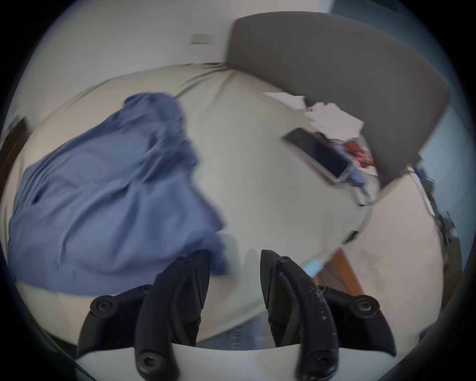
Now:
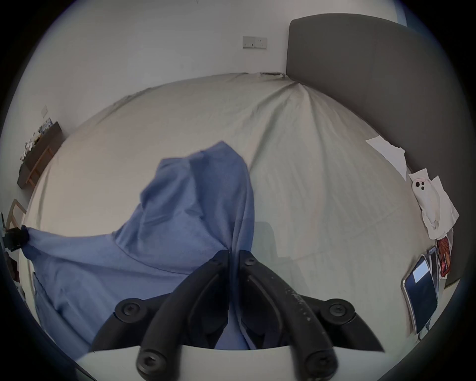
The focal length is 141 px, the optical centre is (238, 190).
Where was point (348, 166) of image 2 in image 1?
[236, 98]
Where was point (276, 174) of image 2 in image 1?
[188, 100]
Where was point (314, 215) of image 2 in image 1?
[204, 108]
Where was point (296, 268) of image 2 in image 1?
[191, 120]
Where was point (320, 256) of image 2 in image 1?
[205, 118]
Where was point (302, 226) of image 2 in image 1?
[197, 111]
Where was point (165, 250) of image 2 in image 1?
[134, 121]
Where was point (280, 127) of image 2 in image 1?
[198, 87]
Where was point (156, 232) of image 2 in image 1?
[129, 118]
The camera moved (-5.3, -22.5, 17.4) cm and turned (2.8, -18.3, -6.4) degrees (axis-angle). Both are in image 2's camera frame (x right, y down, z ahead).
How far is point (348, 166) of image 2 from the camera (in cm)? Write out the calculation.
In image 1: (236, 98)
Lens distortion: too large to triangulate
Depth by eye ≈ 20.7 cm
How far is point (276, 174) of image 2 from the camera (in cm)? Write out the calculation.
In image 1: (188, 100)
Lens distortion: too large to triangulate
Depth by eye ≈ 19.5 cm
